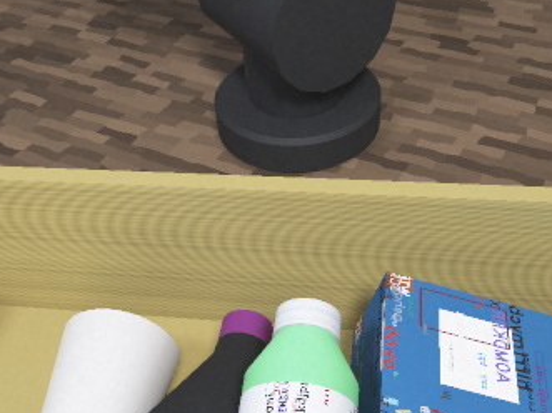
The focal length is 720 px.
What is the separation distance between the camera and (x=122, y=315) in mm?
393

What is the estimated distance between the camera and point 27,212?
16.76 inches

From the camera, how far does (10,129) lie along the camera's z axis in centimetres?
65.5

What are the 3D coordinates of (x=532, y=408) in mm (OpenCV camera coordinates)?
(115, 91, 319)

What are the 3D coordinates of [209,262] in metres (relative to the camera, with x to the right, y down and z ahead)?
(-0.040, 0.034, 0.434)

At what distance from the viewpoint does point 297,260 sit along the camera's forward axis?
1.384 ft

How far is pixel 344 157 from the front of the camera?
579 mm

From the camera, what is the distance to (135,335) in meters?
0.388

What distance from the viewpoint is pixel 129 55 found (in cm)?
73.5

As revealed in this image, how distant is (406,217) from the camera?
15.23 inches

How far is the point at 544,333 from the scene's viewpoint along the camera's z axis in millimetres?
352

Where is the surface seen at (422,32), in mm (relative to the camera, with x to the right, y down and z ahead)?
(146, -172, 728)
